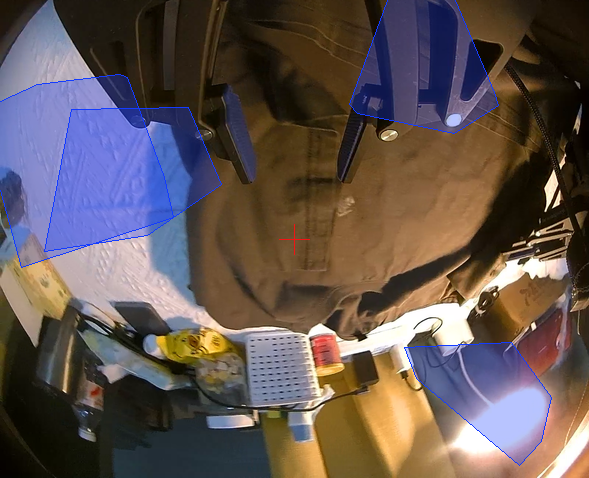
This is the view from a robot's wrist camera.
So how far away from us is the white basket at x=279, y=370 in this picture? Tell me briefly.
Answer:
Roughly 27.1 cm from the viewpoint.
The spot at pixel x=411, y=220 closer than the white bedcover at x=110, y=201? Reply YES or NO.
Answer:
NO
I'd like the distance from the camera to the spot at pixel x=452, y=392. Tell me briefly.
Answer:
Maybe 31.2 cm.
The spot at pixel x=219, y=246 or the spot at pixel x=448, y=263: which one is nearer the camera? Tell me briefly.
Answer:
The spot at pixel x=219, y=246 is closer to the camera.
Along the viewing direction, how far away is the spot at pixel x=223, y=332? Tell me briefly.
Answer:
About 30.1 cm.
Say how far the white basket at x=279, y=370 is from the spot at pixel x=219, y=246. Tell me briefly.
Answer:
Best guess: 19.8 cm.
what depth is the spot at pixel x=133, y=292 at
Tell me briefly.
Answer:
Depth: 22.1 cm.
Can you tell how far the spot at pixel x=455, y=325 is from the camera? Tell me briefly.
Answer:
Approximately 41.0 cm.
